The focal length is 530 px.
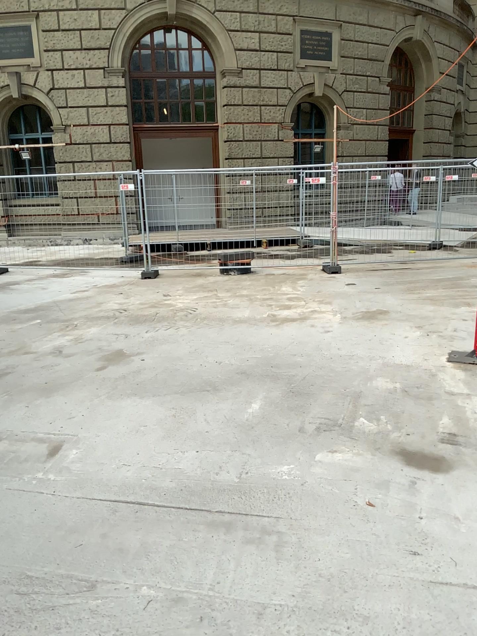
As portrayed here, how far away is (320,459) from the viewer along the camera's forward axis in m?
2.88

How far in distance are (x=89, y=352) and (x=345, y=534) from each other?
3296mm

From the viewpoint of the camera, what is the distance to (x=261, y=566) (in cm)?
206

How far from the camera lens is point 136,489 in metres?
2.61

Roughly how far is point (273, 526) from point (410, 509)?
0.65m

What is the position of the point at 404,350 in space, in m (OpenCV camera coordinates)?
(1.53, 0.32, 4.88)

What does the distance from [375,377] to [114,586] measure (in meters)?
2.75

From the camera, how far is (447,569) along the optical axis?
2.03 m

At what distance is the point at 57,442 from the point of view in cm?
315

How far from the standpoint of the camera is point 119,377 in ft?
14.0

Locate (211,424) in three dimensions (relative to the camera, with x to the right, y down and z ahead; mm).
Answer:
(-181, 693, 3361)

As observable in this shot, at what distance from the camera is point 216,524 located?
2.33 metres

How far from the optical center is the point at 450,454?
2.93 m

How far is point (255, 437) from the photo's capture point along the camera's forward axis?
10.4 ft

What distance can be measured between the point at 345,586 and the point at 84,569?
101 cm

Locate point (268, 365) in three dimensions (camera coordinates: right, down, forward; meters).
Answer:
(0.25, 0.42, 4.53)

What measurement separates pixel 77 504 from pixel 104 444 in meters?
0.62
